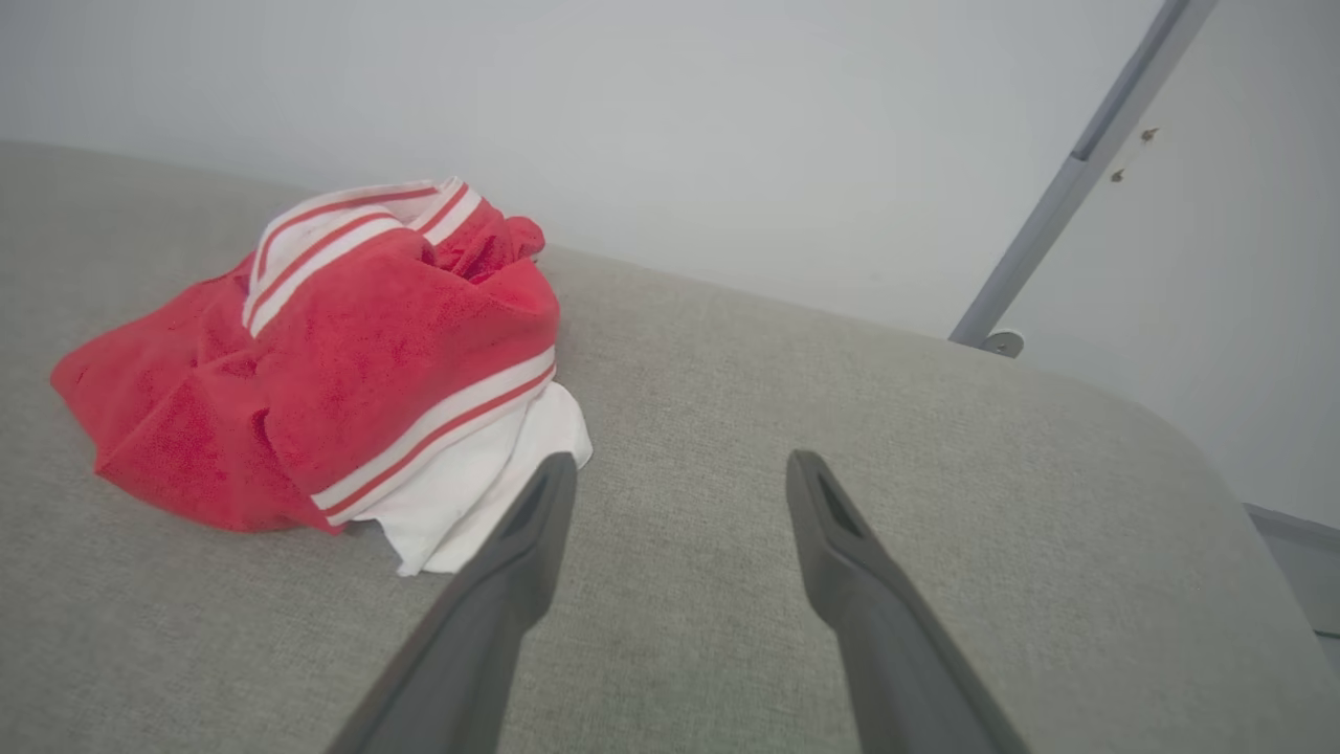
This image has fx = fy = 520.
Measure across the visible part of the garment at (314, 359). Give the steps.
Physical span ≈ 12.1 cm
Opposite edges: (268, 226), (368, 510)
Span in pixels = √((368 − 268)² + (510 − 226)²) = 301 px
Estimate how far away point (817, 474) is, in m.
0.094
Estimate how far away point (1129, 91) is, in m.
0.385
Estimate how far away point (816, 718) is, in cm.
18.5
